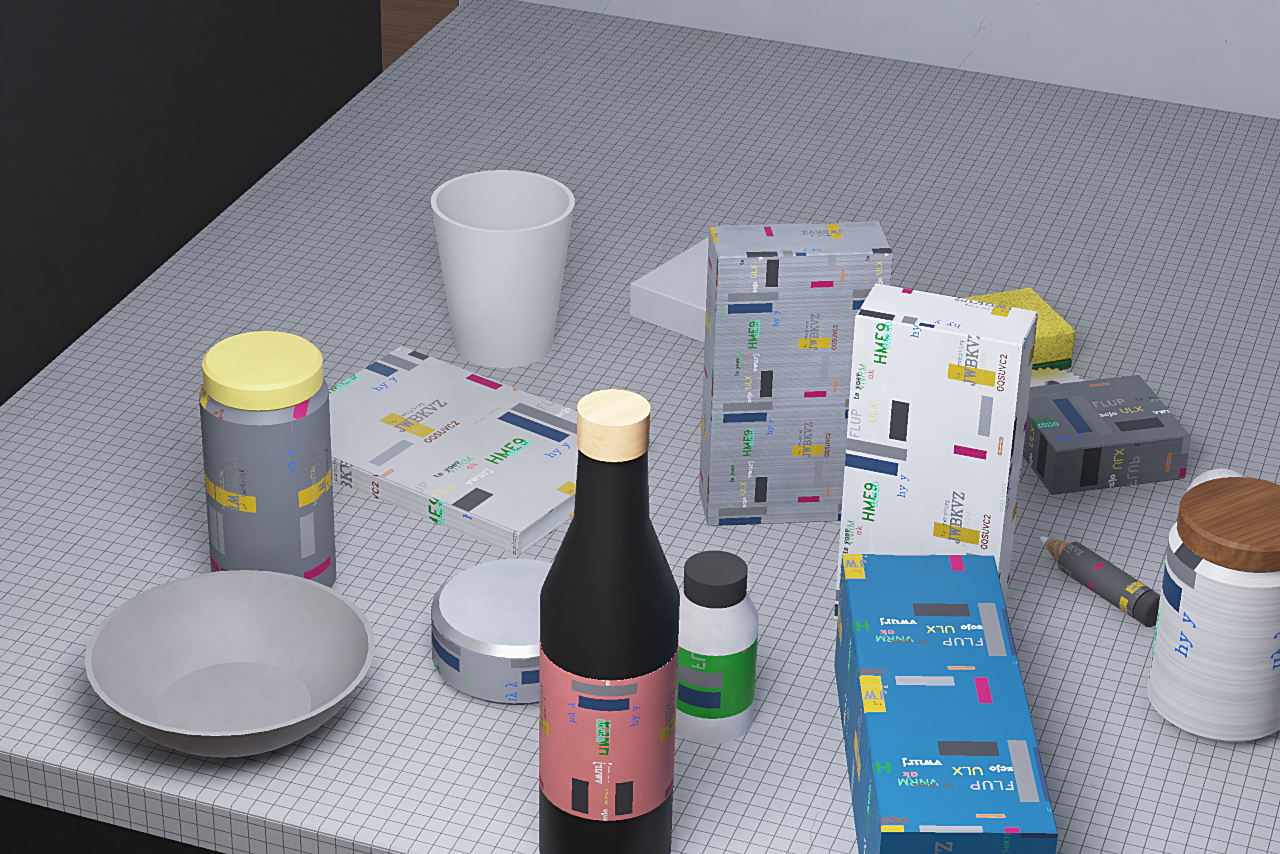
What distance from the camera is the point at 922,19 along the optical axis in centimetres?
201.8

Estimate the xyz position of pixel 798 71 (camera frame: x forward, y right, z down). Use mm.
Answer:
(2016, 118, -264)

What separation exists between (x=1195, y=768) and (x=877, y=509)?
0.655ft

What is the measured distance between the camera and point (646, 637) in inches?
45.00

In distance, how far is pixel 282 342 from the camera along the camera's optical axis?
1.356 metres

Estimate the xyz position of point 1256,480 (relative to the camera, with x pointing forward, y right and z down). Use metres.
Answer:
(1.303, 0.296, 0.026)

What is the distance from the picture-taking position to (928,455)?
1.330 metres

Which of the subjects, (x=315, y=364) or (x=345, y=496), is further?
(x=345, y=496)

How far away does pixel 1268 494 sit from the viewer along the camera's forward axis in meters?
1.293

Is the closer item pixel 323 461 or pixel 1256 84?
pixel 323 461

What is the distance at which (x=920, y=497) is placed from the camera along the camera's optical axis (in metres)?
1.343

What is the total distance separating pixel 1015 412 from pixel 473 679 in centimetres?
29.2

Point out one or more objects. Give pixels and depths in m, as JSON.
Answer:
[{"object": "jar", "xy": [268, 456], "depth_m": 1.334}]

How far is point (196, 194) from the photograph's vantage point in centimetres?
194.7

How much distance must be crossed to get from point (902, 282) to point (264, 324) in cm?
40.2

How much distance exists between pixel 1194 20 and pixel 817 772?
0.862 metres

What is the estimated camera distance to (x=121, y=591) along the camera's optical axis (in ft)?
4.604

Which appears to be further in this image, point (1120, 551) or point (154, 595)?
point (1120, 551)
